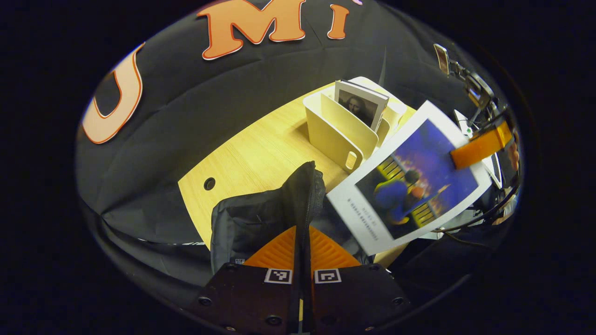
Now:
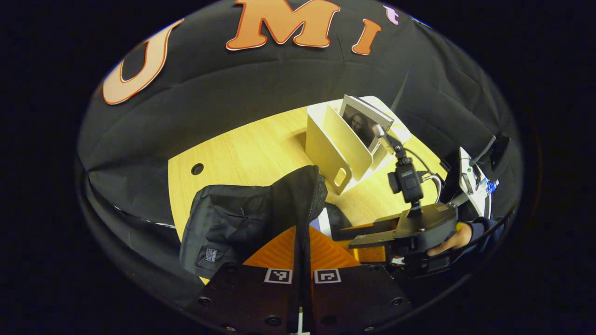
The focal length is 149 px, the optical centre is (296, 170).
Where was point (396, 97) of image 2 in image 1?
[381, 72]
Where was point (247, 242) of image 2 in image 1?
hidden
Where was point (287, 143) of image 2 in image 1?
[291, 138]
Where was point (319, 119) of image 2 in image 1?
[317, 108]
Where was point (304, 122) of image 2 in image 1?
[301, 114]
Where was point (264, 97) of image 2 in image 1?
[255, 99]
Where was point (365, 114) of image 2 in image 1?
[360, 96]
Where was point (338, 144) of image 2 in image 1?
[341, 130]
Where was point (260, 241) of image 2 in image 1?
hidden
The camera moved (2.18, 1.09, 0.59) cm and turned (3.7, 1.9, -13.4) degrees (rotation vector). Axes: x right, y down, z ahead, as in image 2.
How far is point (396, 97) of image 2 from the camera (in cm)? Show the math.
In image 1: (381, 72)
Lens distortion: too large to triangulate
Depth by eye: about 69.2 cm
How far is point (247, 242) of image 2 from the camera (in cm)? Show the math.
In image 1: hidden, so can't triangulate
Depth by eye: about 30.4 cm
